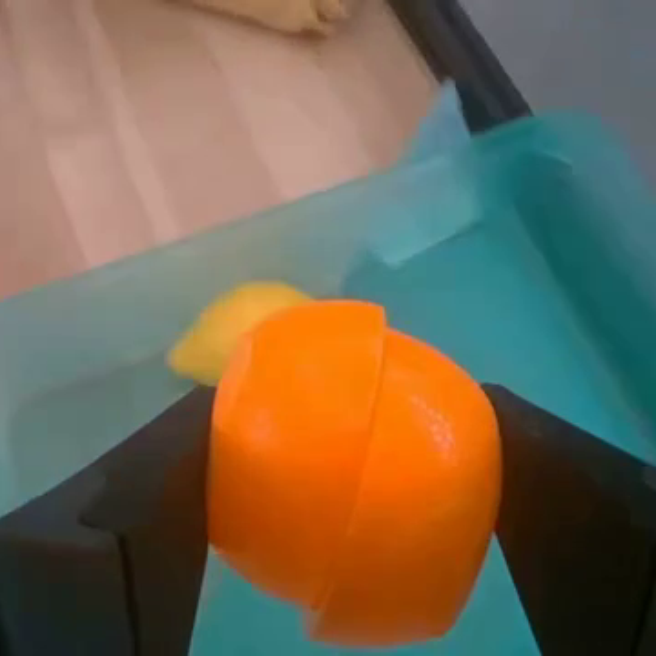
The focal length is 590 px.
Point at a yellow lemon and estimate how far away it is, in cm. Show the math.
Location: (241, 308)
Opposite edges: (178, 374), (281, 283)
Size in pixels = √((281 - 178)² + (374 - 283)²) = 137 px
Real size ≈ 5.2 cm
Distance = focal length × real size / size in pixels = 590 × 5.2 / 137 = 22.4 cm
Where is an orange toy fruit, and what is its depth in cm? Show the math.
Location: (356, 456)
Opposite edges: (209, 461), (498, 485)
Size in pixels = √((498 - 209)² + (485 - 461)²) = 290 px
Real size ≈ 4.3 cm
Distance = focal length × real size / size in pixels = 590 × 4.3 / 290 = 8.7 cm
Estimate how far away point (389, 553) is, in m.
0.083
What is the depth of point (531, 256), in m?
0.265
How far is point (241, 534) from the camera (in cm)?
8.8
